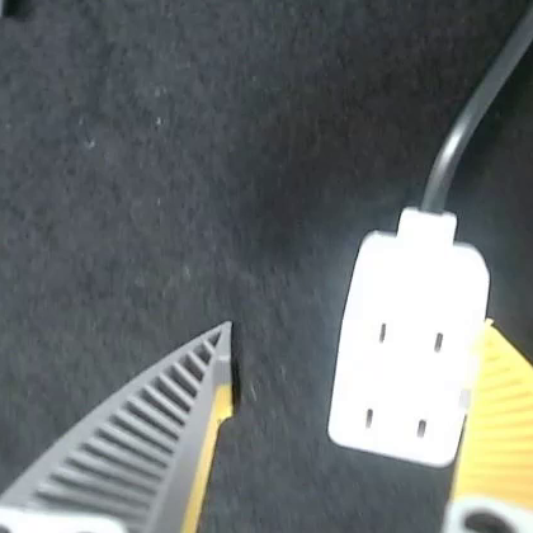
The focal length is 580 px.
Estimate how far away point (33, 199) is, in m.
0.14
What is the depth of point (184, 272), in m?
0.14
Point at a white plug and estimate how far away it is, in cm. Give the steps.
Location: (415, 310)
Edges: (390, 456), (431, 214)
Size in the image = √((431 − 390)² + (456 − 214)²) = 245 px
True size ≈ 5.1 cm
Distance = focal length × true size / size in the image = 580 × 5.1 / 245 = 12.1 cm
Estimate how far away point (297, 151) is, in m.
0.13
